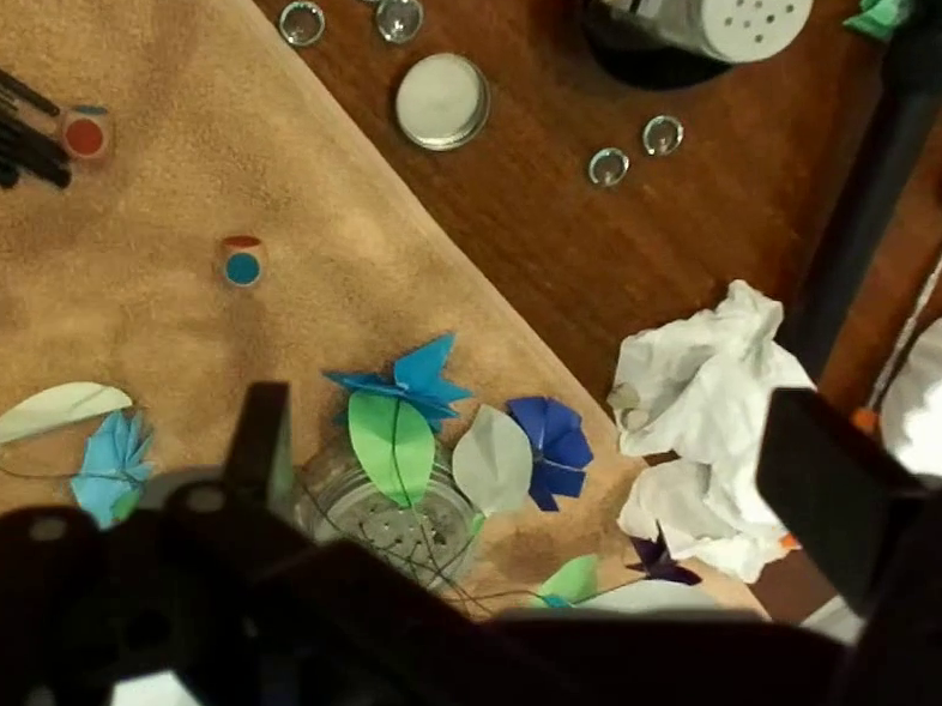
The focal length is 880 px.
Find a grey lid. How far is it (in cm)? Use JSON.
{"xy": [441, 102], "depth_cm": 41.2}
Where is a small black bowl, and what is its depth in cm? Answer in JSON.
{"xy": [623, 55], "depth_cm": 38.3}
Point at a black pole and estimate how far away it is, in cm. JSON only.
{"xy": [871, 164], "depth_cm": 42.5}
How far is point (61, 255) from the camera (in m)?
0.421
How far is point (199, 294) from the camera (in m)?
0.438
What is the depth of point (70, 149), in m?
0.383
